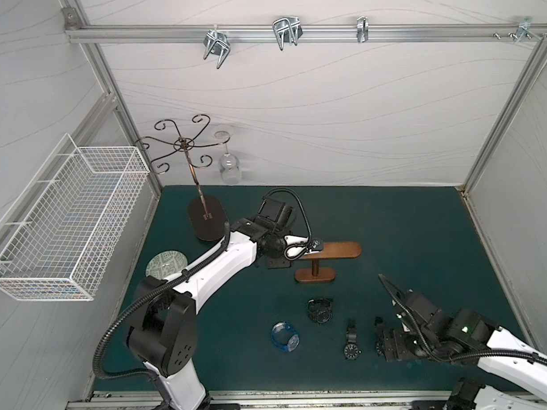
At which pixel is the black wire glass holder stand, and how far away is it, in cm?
(208, 215), 113.4 cm
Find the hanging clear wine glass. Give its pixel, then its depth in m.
(229, 165), 0.996 m
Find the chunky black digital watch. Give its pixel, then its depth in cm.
(320, 309), 87.7 cm
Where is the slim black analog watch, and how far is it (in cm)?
(351, 351), 84.2 cm
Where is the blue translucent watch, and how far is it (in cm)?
(283, 334), 88.0 cm
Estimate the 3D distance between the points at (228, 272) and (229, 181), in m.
0.514
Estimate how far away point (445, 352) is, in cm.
54.4
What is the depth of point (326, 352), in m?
0.848
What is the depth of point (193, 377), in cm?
59.8
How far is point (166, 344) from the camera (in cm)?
46.4
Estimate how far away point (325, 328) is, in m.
0.890
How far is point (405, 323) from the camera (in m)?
0.618
